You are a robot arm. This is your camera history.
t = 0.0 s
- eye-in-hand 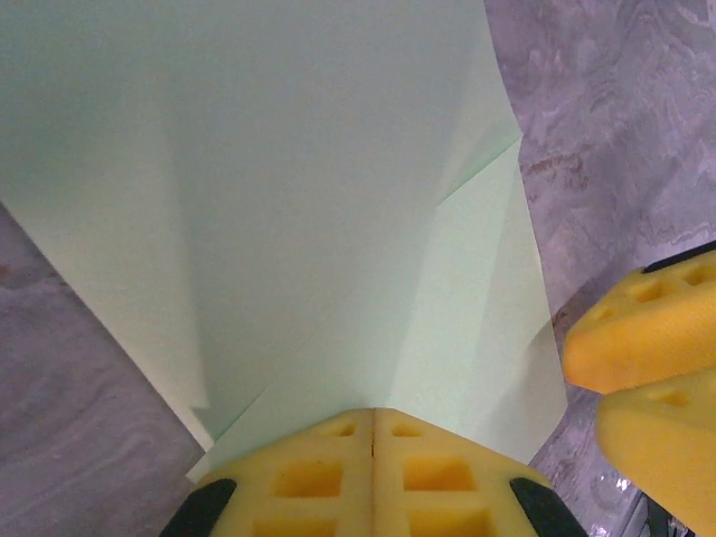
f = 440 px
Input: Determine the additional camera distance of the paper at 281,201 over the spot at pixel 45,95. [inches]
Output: 0.9 in
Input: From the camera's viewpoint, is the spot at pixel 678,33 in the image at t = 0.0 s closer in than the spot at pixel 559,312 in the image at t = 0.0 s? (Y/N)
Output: N
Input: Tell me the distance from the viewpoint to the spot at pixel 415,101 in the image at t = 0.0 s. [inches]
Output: 3.5 in
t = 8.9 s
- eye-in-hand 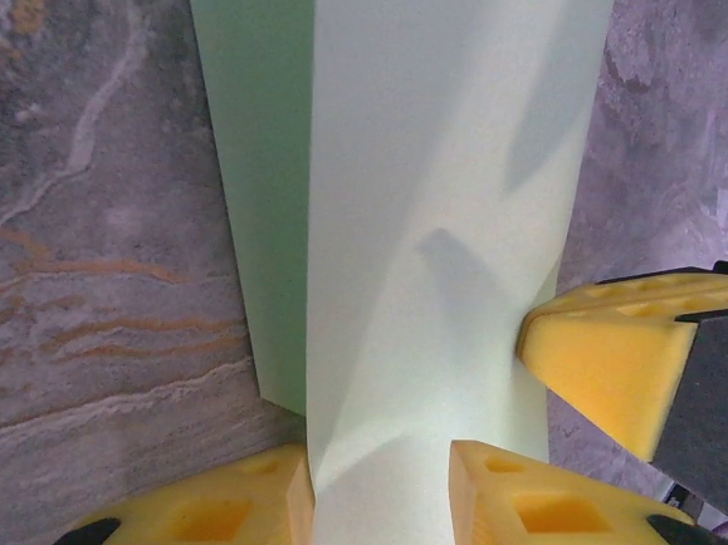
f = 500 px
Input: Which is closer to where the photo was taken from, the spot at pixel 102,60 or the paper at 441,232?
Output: the spot at pixel 102,60
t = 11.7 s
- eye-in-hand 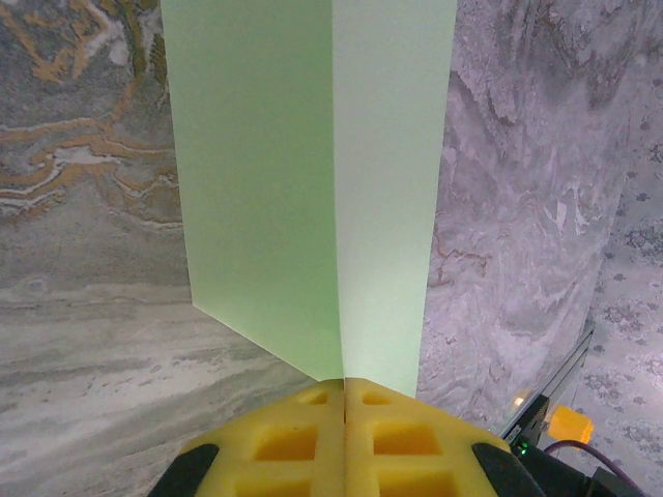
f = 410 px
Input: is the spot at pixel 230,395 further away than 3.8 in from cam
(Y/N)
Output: Y
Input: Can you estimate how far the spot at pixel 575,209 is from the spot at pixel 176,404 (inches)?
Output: 14.3 in
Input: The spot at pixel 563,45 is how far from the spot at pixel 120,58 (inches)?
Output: 9.9 in
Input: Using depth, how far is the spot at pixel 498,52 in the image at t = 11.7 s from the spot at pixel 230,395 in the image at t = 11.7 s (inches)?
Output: 7.3 in
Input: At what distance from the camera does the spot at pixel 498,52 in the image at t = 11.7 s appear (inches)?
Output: 7.4 in
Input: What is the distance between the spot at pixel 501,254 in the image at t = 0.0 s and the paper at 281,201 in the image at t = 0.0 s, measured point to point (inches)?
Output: 2.6 in
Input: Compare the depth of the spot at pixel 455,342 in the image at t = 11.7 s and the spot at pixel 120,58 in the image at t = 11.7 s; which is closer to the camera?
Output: the spot at pixel 120,58 in the image at t = 11.7 s
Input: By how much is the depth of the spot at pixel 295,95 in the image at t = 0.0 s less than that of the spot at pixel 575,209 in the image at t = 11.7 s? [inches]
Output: 11.2 in
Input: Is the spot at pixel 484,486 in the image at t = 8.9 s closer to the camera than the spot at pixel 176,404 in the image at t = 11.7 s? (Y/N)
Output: Y
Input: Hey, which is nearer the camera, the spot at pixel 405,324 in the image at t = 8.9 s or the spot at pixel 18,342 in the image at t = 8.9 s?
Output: the spot at pixel 18,342 in the image at t = 8.9 s
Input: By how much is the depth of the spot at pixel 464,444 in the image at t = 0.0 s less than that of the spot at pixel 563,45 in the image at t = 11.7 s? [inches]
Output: 6.5 in
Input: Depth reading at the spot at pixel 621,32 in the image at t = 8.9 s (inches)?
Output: 5.6 in
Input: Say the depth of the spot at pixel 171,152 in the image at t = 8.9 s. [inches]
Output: 2.6 in
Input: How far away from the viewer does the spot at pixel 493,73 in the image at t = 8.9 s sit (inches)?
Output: 4.1 in
